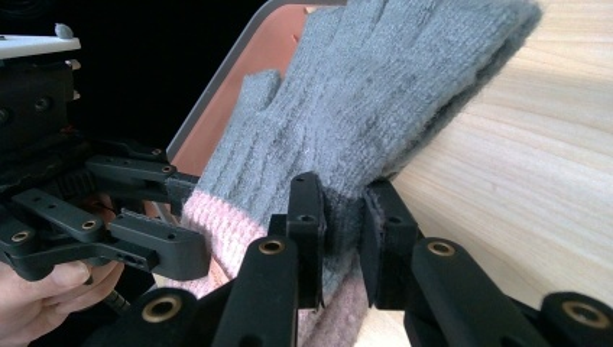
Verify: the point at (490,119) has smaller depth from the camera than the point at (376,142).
Nope
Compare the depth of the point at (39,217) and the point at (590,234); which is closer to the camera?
Of the point at (39,217) and the point at (590,234), the shallower in depth is the point at (39,217).
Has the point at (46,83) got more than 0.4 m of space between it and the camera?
Nope
